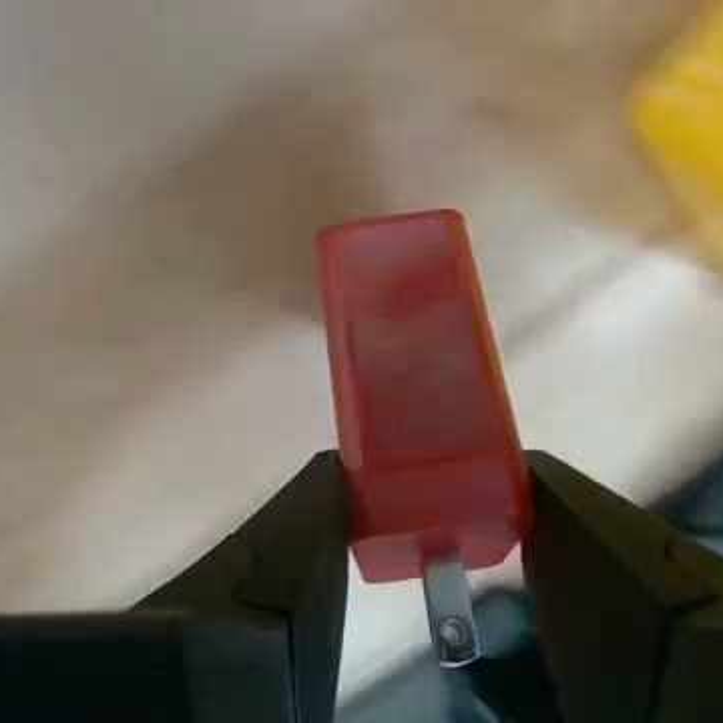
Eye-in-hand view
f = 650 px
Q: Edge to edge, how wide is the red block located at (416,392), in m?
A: 0.025 metres.
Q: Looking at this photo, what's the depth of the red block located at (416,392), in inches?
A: 3.7 inches.
